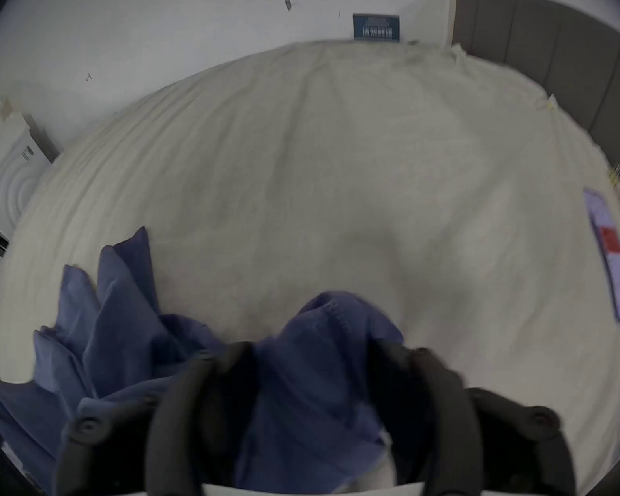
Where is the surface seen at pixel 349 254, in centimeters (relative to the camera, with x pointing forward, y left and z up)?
(14.5, -2.6, -0.4)

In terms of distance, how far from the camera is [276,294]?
140mm

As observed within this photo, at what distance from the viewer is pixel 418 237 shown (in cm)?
14.3

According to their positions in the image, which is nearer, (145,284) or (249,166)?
(145,284)

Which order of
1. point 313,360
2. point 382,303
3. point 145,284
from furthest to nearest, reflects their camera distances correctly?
point 145,284 > point 382,303 > point 313,360

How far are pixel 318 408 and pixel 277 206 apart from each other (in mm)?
142

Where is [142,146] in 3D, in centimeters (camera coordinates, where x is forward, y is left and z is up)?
(28.8, 28.7, 17.2)

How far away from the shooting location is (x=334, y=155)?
0.194 metres

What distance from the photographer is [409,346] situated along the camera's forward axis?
11.3 cm

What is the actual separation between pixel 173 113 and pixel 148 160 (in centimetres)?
17.3

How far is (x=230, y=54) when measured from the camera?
60.6 centimetres

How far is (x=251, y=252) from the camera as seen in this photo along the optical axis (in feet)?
0.517

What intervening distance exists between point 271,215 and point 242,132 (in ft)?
0.471

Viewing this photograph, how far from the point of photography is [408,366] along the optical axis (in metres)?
0.074

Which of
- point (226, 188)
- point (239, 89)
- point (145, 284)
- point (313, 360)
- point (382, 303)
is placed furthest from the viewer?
point (239, 89)

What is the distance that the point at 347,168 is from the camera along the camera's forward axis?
183mm

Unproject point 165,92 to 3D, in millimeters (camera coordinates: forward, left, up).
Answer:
(500, 461, 488)

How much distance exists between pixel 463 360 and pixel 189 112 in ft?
1.605

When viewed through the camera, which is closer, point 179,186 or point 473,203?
point 473,203

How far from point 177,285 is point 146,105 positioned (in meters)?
0.685

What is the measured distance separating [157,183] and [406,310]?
0.282m

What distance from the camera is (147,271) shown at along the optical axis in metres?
0.158

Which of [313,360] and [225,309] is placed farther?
[225,309]
